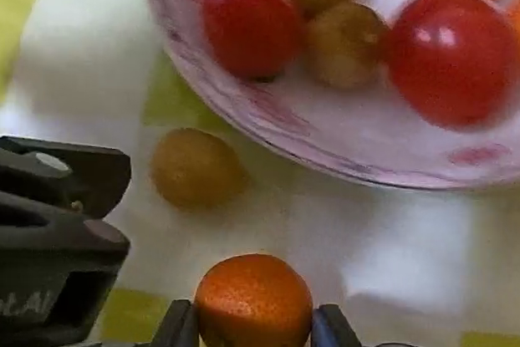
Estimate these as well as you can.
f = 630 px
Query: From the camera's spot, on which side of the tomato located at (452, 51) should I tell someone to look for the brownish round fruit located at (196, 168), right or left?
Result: left
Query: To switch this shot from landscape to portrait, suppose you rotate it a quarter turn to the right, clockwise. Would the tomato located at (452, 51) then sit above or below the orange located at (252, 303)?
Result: below
